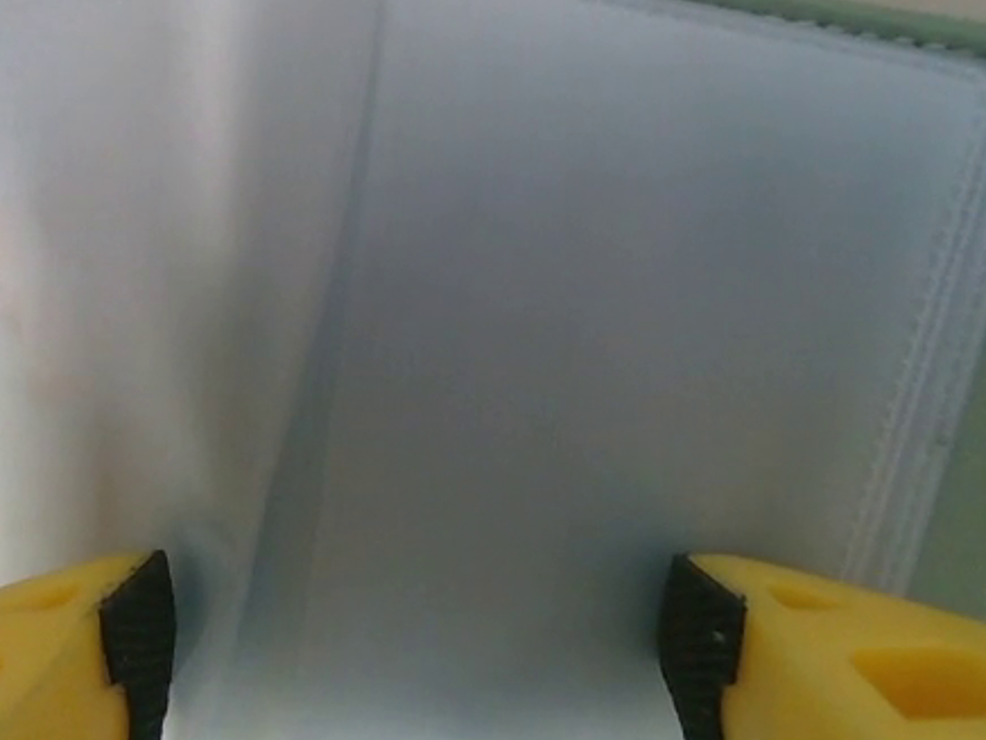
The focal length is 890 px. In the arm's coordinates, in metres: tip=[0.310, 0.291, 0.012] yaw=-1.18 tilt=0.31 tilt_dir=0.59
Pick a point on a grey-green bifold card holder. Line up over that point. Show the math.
Grey-green bifold card holder: pixel (469, 284)
Going straight down, the gripper lands at: (427, 594)
Gap right in the image ~ 0.004 m
Gap up in the image ~ 0.034 m
Image right, in the arm's axes = (cos(yaw), sin(yaw)) = (cos(-1.18), sin(-1.18)) = (0.381, -0.925)
Image up, in the arm's axes = (-sin(yaw), cos(yaw)) = (0.925, 0.381)
Move = gap right * image right + gap up * image up = 0.004 * (0.381, -0.925) + 0.034 * (0.925, 0.381) = (0.033, 0.009) m
New position = tip + move = (0.310, 0.291) + (0.033, 0.009) = (0.343, 0.300) m
Length of the move = sqrt(0.033**2 + 0.009**2) = 0.034 m
Lined up already (within 0.02 m)? 0.034 >= 0.02, so no
